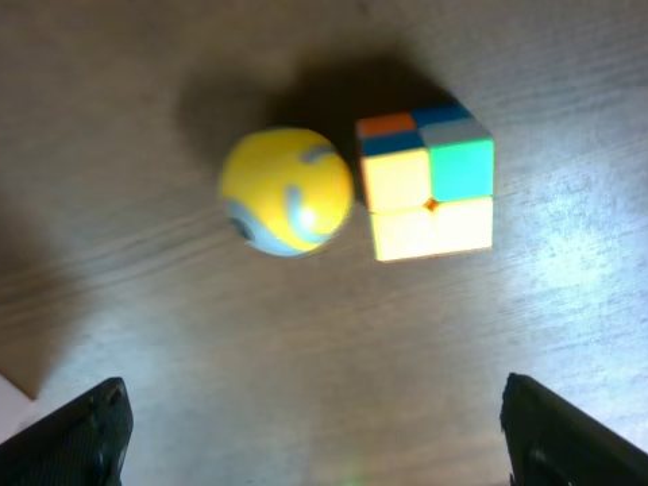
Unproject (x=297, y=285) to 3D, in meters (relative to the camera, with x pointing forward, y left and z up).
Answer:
(0.262, 0.016, -0.025)

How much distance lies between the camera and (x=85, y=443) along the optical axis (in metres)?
0.08

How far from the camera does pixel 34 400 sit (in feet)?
1.07

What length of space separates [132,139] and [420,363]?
22.2 cm

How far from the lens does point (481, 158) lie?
0.17m

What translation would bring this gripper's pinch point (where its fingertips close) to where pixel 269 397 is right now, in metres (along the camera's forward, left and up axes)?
(0.221, 0.035, -0.077)

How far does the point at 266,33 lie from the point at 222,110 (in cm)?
4.1

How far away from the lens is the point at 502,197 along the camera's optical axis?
0.752 ft

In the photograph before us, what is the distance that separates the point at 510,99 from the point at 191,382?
0.880 ft

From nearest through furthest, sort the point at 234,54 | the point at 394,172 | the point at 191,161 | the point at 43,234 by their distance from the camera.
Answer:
the point at 394,172 < the point at 234,54 < the point at 191,161 < the point at 43,234

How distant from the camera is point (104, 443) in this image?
0.285 feet

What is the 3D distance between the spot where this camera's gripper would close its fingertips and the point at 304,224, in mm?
91

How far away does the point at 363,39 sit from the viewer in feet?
0.62

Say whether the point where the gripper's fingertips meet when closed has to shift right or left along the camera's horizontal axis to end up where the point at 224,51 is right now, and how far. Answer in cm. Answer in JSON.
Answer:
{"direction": "left", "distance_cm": 4.0}

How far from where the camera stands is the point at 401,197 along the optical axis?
0.17 metres

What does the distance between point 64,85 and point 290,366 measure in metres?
0.21

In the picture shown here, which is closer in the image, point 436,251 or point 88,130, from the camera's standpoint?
point 436,251

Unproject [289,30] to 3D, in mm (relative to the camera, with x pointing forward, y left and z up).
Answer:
(189, 15, 92)

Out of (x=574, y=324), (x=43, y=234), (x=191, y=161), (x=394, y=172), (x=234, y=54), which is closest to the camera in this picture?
(x=394, y=172)

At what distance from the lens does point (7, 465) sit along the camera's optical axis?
6.1 centimetres

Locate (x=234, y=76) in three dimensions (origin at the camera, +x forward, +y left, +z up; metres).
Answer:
(0.199, 0.041, 0.077)

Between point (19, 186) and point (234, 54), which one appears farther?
point (19, 186)

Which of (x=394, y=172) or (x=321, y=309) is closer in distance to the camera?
(x=394, y=172)

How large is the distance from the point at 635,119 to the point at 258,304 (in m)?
0.22

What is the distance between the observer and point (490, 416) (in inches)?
12.61

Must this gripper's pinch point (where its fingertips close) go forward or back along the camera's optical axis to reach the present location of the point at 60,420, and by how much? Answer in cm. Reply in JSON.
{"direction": "back", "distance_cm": 2.1}

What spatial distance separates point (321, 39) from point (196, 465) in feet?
1.13
